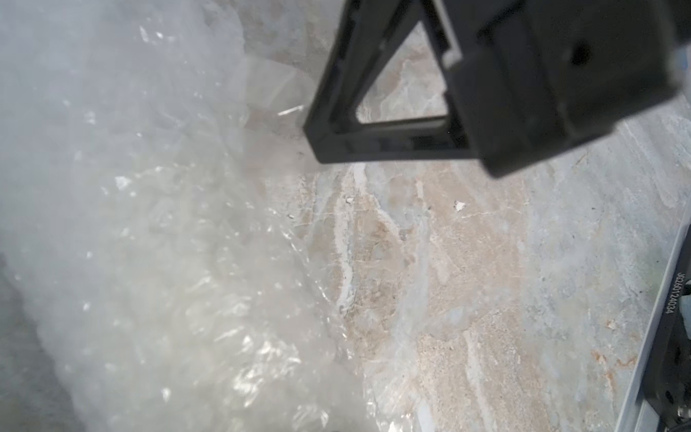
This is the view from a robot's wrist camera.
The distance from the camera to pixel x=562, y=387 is 19.8 cm.
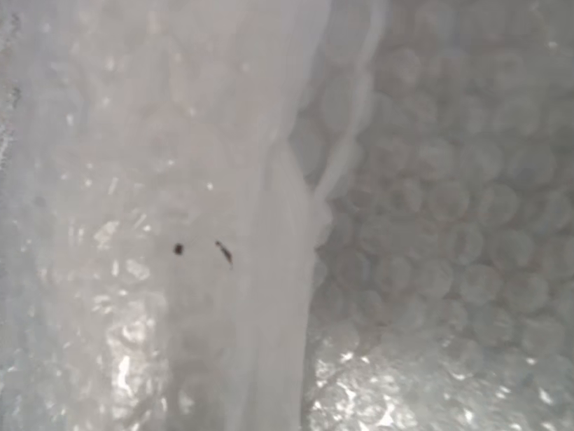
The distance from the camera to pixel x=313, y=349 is 14.4 cm.
